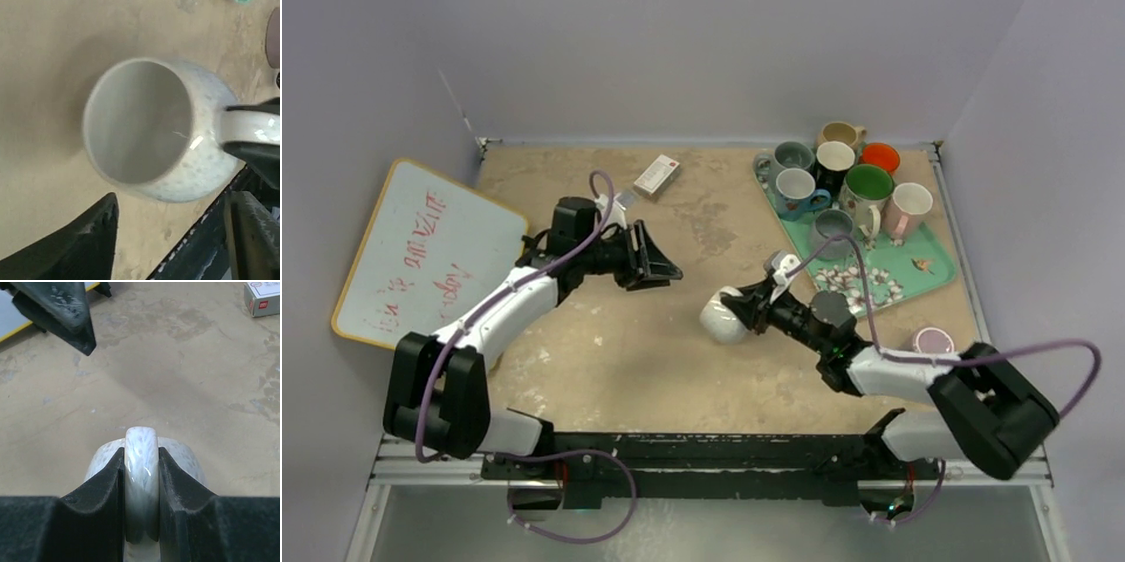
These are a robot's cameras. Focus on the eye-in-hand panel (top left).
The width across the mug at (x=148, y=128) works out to 9.9 cm.
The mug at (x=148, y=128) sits 26.6 cm from the camera.
